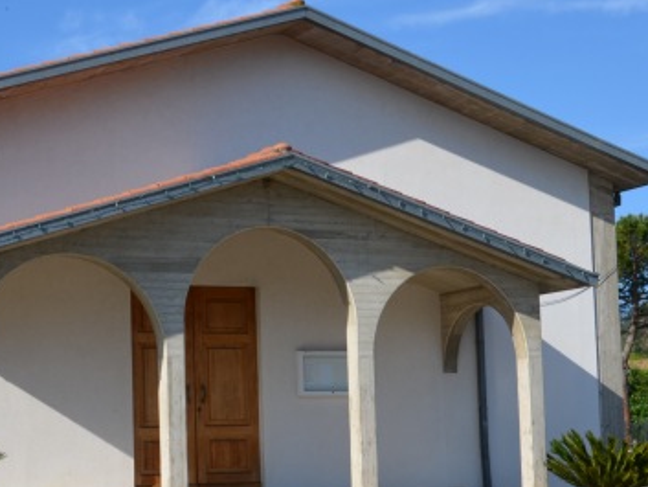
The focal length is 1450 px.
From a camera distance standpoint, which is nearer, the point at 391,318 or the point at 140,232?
the point at 140,232

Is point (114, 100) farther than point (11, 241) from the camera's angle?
Yes

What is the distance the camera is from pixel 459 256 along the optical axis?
1599 cm

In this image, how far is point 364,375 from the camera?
15.2 m

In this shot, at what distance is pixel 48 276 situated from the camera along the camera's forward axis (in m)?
16.1

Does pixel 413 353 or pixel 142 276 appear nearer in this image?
pixel 142 276

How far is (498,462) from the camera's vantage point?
18282 millimetres

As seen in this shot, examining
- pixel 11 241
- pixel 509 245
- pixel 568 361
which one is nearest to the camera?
pixel 11 241

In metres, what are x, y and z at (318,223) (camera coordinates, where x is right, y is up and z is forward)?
(-0.06, 0.21, 15.33)

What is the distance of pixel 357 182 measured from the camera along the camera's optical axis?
49.3 ft

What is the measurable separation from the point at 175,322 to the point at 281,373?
3.21m

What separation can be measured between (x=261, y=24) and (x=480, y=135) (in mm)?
3369

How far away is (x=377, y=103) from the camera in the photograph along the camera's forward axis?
18327 millimetres

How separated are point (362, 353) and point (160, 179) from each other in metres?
3.34

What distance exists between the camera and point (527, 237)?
18725 mm

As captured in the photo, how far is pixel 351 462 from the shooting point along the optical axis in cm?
1593

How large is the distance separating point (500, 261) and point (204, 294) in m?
3.51

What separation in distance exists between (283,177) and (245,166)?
61 cm

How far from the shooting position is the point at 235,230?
48.5 ft

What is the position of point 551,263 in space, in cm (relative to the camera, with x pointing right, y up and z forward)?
(243, -22, 1589)

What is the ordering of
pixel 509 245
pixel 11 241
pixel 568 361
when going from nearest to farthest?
1. pixel 11 241
2. pixel 509 245
3. pixel 568 361

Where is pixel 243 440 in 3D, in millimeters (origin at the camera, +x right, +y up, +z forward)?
(-949, -2318, 17081)

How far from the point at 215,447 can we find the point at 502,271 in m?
3.90
